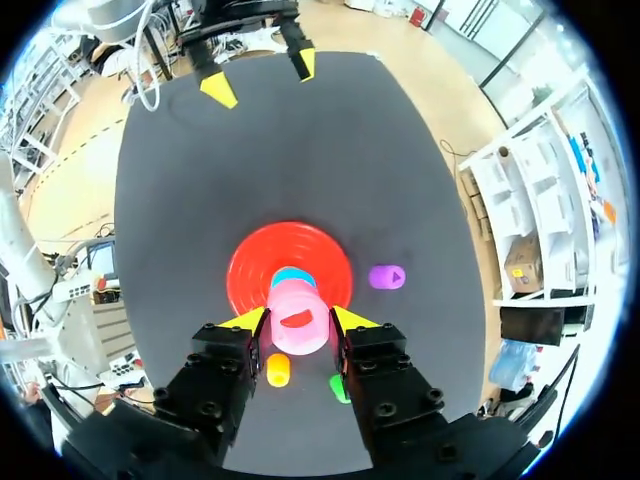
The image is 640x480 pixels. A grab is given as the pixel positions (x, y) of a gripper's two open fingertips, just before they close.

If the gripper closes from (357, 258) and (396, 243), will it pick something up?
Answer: No

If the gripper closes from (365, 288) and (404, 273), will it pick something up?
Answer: Yes

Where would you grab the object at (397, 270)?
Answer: [[382, 295], [385, 259]]

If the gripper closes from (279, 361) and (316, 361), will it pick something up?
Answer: No

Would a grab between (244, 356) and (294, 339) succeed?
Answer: No

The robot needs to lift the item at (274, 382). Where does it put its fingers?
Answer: [[260, 366], [297, 367]]

